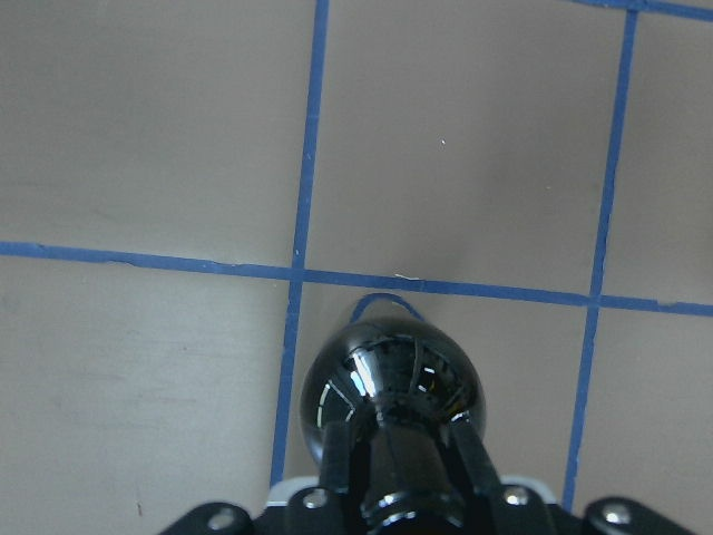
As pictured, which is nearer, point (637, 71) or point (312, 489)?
point (312, 489)

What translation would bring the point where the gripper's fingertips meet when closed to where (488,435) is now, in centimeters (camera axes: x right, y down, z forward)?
(9.1, 7.9, 25.8)

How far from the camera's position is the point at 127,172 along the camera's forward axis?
0.384 m

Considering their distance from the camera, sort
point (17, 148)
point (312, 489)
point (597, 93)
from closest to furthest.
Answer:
1. point (312, 489)
2. point (17, 148)
3. point (597, 93)

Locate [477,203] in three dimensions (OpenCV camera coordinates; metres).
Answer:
(0.091, -0.050, 0.406)

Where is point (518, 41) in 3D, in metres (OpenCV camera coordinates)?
(0.122, -0.175, 0.401)

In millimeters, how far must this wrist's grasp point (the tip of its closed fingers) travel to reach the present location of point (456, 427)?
20

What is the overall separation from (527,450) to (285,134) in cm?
31.9

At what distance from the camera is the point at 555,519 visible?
0.111 meters

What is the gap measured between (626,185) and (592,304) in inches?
3.94

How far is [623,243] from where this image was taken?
41.8cm

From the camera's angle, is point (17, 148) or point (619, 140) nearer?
point (17, 148)

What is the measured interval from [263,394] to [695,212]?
38.0 centimetres

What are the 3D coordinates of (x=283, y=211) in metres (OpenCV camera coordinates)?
(-0.060, -0.042, 0.395)

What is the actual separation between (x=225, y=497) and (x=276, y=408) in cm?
8.2

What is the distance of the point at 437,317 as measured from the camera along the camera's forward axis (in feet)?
1.343

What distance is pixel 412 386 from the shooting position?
0.179 metres

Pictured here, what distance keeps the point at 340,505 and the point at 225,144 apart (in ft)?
1.071

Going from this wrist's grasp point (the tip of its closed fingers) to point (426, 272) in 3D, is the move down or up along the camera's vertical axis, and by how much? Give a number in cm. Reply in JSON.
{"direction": "up", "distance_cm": 5.4}

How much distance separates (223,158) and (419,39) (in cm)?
17.5

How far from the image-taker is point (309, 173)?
395 mm

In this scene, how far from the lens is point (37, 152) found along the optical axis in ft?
1.241

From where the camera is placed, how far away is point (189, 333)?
0.395 m

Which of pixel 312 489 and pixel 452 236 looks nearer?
pixel 312 489

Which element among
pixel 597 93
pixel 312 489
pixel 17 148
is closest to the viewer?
pixel 312 489

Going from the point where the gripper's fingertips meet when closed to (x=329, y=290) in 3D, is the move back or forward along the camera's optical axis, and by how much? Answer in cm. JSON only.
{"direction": "forward", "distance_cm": 24.1}

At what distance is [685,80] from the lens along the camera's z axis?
414 mm
